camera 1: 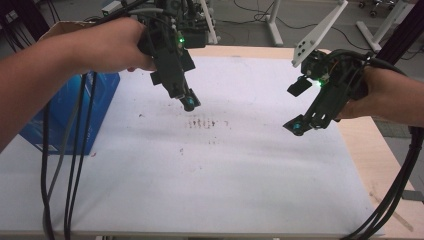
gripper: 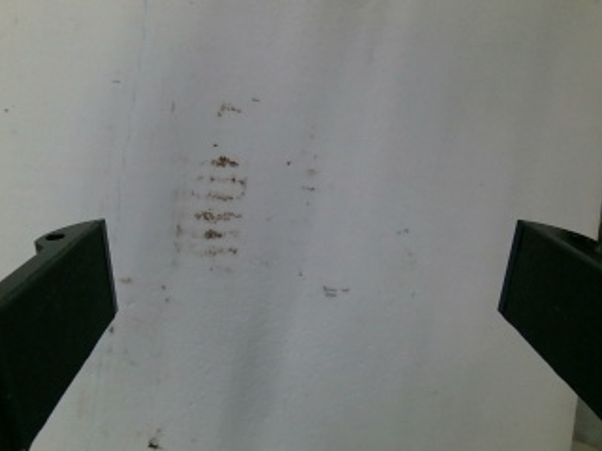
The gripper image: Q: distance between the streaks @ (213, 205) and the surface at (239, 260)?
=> Around 38 mm, point to point.
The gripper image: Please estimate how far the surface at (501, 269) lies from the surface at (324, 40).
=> My estimate is 181 mm.
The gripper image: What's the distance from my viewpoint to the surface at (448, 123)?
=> Looks like 263 mm.
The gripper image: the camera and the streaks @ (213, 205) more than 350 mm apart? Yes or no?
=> no
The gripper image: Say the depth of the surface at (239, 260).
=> Depth: 251 mm.
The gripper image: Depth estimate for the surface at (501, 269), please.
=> About 264 mm.
